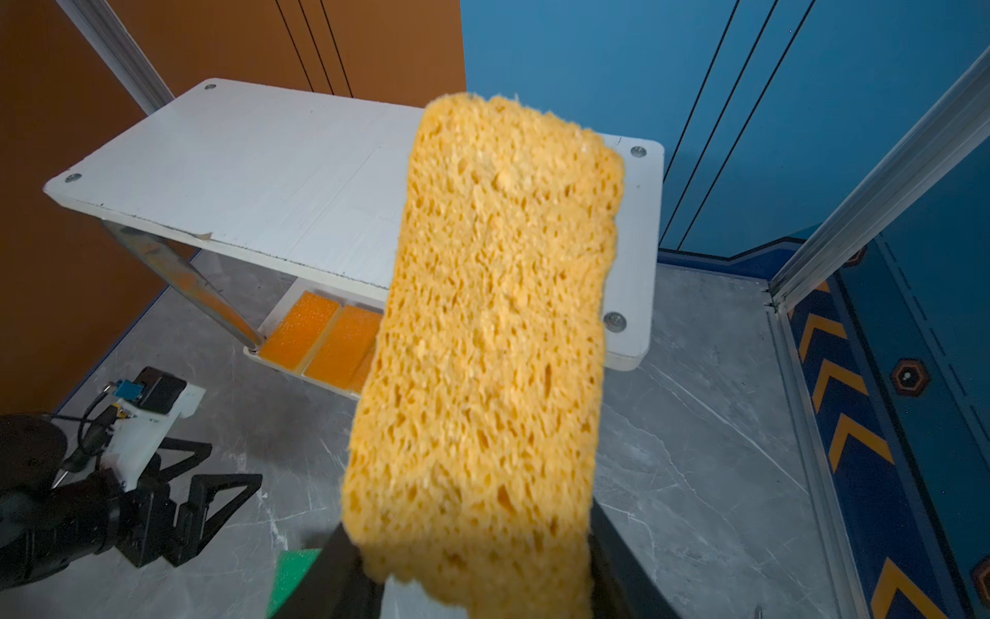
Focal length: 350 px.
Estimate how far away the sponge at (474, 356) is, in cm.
7.8
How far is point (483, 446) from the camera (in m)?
0.073
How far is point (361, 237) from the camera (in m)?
0.245
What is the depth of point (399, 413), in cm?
7.4
